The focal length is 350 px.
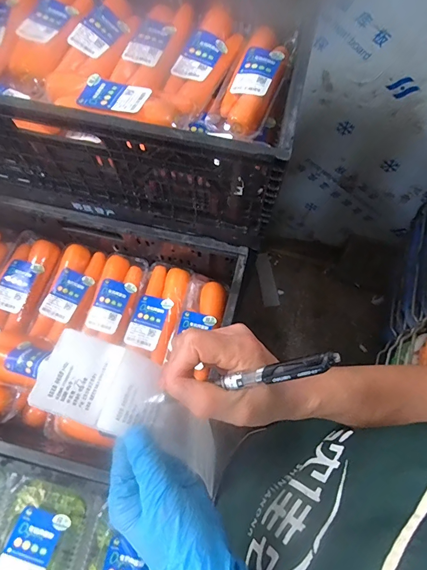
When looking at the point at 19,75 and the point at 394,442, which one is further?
the point at 19,75

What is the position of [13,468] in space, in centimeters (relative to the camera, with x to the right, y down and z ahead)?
(-27.2, 24.9, 48.2)

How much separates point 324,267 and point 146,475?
134.9 cm

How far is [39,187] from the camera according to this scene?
1.970 feet

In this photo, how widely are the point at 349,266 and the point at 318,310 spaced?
0.723 ft

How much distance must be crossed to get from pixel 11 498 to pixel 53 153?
0.512 meters

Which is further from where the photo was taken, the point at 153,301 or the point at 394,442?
the point at 153,301

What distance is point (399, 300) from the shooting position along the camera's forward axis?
102.2 centimetres

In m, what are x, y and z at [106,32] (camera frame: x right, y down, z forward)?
(-0.183, -0.429, 0.602)

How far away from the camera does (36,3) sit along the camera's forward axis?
2.049 feet

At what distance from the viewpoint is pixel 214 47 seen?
0.585 metres

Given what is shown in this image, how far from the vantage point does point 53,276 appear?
69.1 cm

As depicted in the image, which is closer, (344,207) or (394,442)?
(394,442)

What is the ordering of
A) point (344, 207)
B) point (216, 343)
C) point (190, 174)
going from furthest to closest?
point (344, 207)
point (190, 174)
point (216, 343)

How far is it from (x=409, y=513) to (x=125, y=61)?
26.96 inches

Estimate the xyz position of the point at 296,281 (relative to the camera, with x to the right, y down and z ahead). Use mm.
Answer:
(348, -13, 1478)

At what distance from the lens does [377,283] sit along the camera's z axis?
4.695ft

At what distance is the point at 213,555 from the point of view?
0.780 ft

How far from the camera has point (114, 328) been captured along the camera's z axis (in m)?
0.653

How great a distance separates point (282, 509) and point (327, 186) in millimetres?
1056

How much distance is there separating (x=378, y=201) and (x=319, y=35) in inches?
21.70

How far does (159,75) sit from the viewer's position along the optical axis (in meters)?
0.576

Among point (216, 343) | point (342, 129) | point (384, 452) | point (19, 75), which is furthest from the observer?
point (342, 129)
